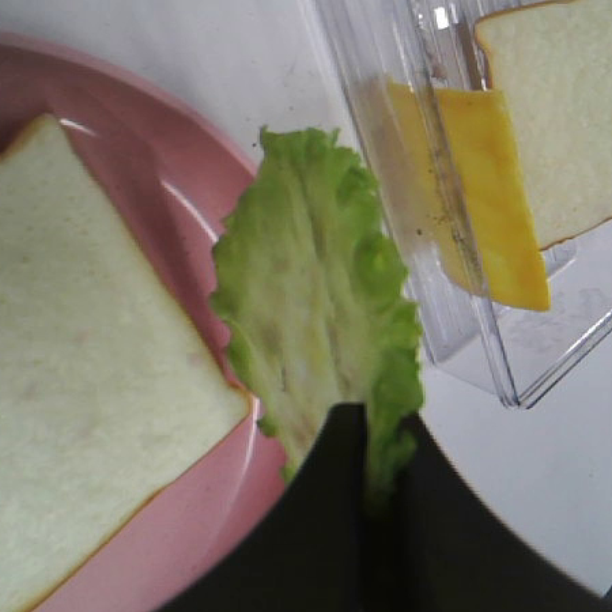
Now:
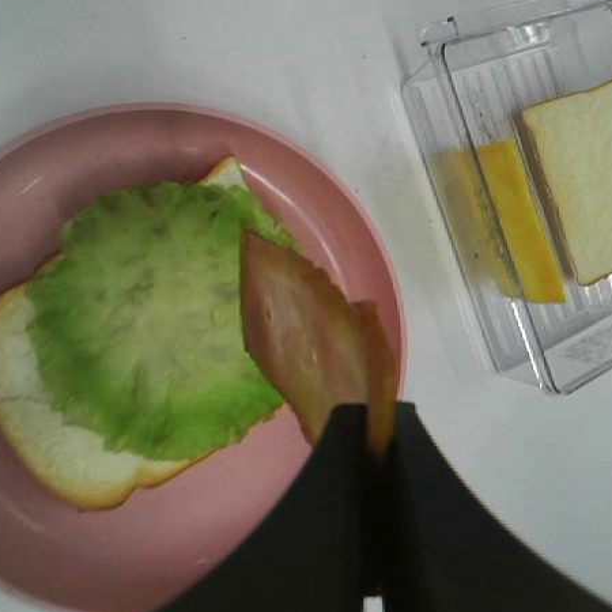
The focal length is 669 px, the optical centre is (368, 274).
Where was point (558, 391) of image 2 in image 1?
[518, 403]
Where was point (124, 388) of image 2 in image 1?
out of view
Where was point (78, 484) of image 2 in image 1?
out of view
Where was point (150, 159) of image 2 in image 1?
out of view
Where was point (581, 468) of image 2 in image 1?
[516, 453]
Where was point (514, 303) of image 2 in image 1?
[474, 301]
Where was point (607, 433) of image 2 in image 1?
[542, 408]
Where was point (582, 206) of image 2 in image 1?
[543, 154]
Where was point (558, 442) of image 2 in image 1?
[494, 431]
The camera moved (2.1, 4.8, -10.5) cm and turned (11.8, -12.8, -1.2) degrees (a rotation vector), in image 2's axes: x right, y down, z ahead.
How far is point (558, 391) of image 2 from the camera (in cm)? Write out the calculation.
In image 1: (518, 403)
Lens distortion: small
Corrected for the turn = (518, 403) rotated by (-11.8, 12.8, 1.2) degrees = (699, 578)
Parallax in y = 578 - 391 = 187 px
Pixels from centre = 578 - 274 = 304 px
Depth = (focal length * move down - pixels from centre * move ahead) / parallax = (669 * 4.8 - 304 * (-10.5)) / 187 = (3211.2 - (-3192)) / 187 = 6403.2 / 187 = 34.2 cm
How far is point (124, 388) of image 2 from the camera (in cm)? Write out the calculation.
In image 1: out of view, so can't triangulate
Depth ~ 27.1 cm
